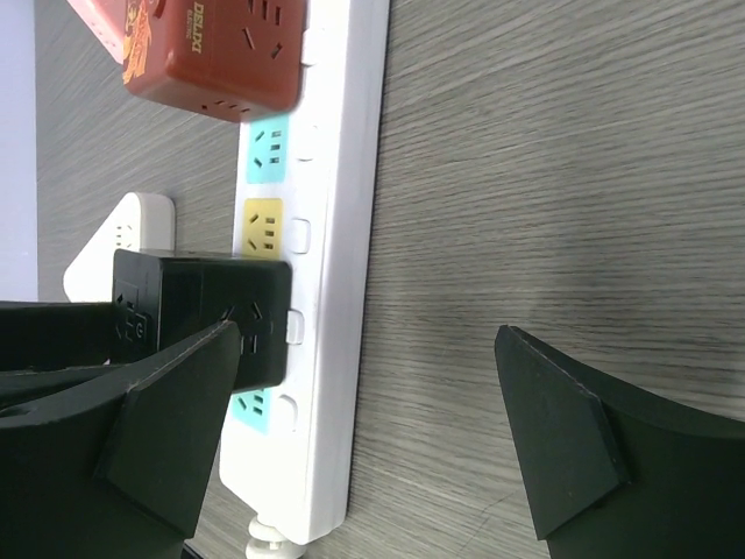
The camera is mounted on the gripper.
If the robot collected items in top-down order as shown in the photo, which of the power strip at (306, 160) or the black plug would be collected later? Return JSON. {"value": "the black plug"}
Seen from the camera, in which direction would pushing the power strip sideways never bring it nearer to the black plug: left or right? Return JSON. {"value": "right"}
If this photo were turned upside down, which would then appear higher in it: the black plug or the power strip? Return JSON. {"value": "the black plug"}
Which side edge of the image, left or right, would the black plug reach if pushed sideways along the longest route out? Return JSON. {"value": "right"}
